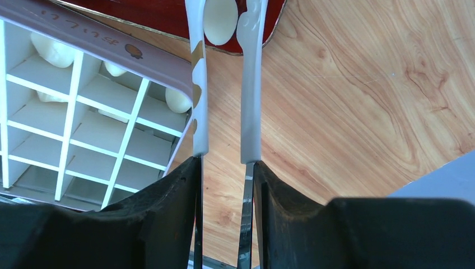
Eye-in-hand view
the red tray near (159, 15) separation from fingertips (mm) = 136
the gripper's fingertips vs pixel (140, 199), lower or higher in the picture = higher
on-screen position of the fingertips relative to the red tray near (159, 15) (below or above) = below
